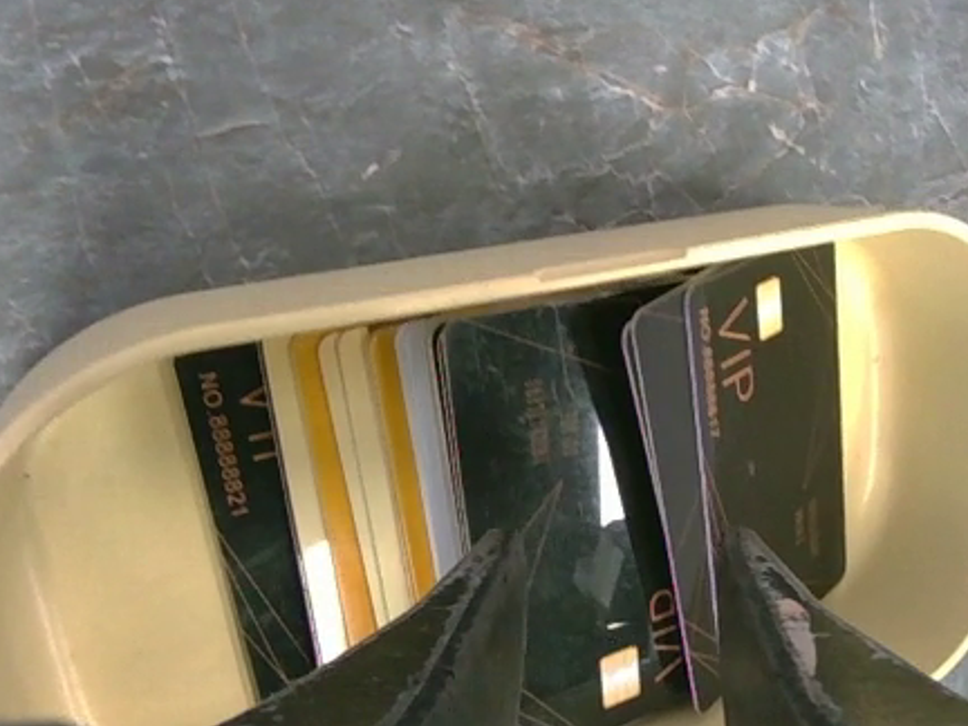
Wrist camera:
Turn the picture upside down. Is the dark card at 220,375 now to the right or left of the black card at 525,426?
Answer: Right
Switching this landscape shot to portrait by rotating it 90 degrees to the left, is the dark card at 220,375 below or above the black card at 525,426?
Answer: Below
